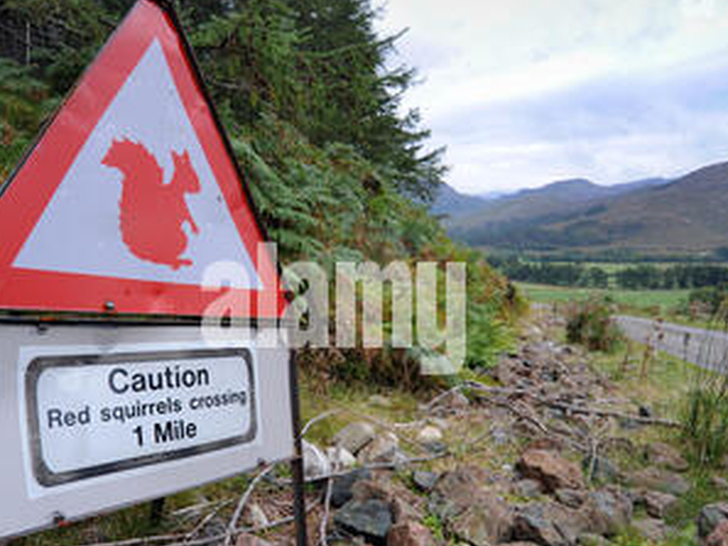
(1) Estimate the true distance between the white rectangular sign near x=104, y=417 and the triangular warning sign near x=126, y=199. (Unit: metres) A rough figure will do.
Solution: 0.47 metres.
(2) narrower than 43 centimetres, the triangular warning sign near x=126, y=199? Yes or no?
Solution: No.
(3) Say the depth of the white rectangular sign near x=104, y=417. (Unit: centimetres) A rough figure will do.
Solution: 111 centimetres.
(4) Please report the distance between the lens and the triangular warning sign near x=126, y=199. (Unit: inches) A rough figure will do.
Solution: 46 inches.
